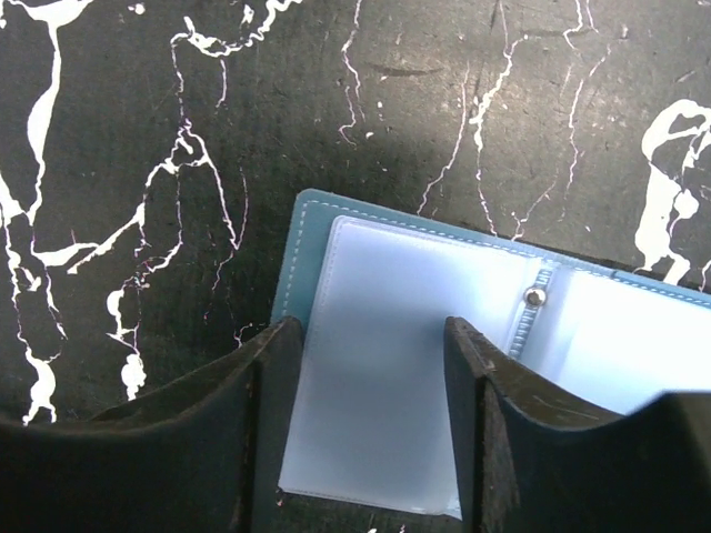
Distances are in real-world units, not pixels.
the point at (556, 148)–the point at (566, 272) distance ... 38 mm
the point at (416, 269) depth ... 148 mm
the point at (17, 140) distance from lens ... 159 mm
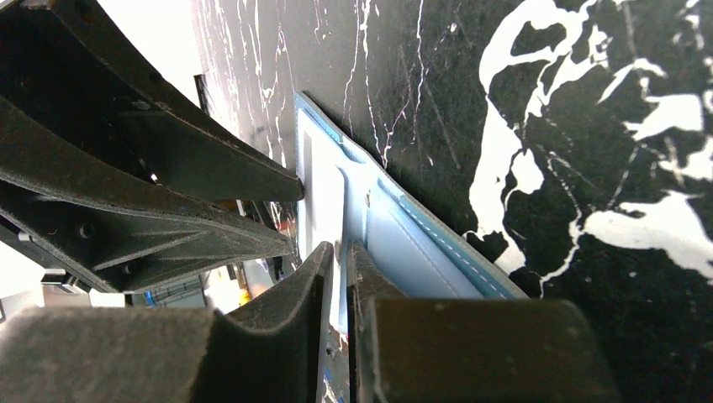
the point at (568, 382)–the point at (118, 154) distance ... 182 mm
the point at (154, 43) depth ... 544 mm
the point at (245, 229) distance from lens ... 152 mm
